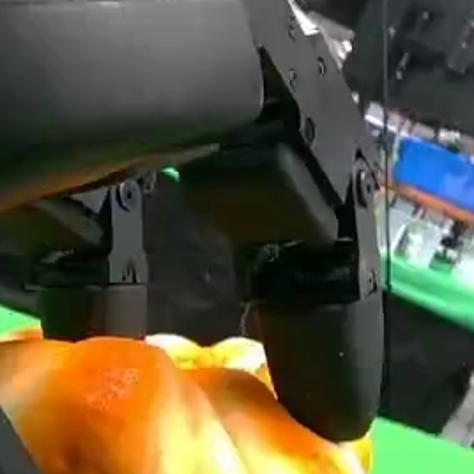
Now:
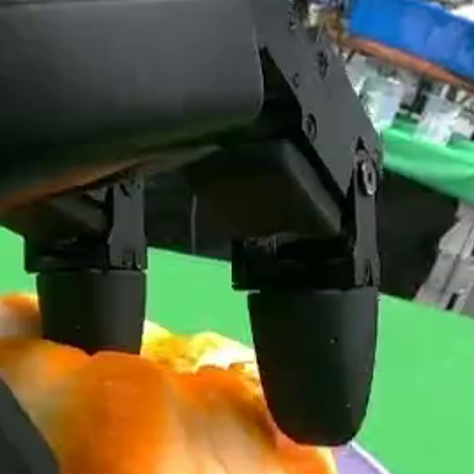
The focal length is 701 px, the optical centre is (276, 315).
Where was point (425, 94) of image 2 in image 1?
[461, 239]
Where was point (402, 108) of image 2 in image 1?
[439, 248]
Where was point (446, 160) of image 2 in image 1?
out of view
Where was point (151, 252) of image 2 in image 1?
hidden
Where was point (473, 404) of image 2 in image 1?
out of view
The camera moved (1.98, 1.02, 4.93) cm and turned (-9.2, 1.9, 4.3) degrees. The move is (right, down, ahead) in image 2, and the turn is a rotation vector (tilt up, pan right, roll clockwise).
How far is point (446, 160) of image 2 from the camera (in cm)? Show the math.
Same point in image 1: out of view, so can't triangulate
Depth by eye: about 95.1 cm
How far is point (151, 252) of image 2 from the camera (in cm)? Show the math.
Same point in image 1: hidden, so can't triangulate
Depth by eye: about 46.2 cm
